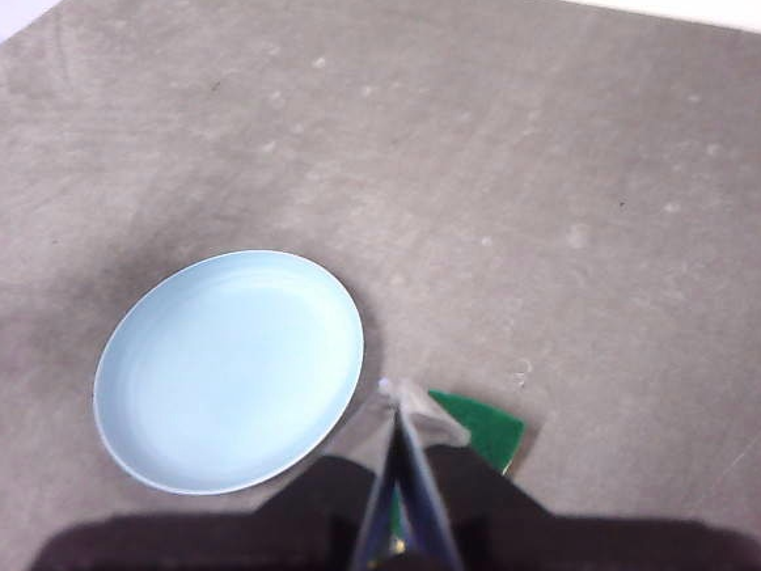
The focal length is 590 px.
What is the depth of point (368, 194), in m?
0.552
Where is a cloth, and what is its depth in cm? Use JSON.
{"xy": [480, 435], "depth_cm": 37.5}
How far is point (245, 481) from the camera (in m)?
0.391
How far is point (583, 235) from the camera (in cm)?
49.9
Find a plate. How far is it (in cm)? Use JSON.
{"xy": [232, 368], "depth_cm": 45.3}
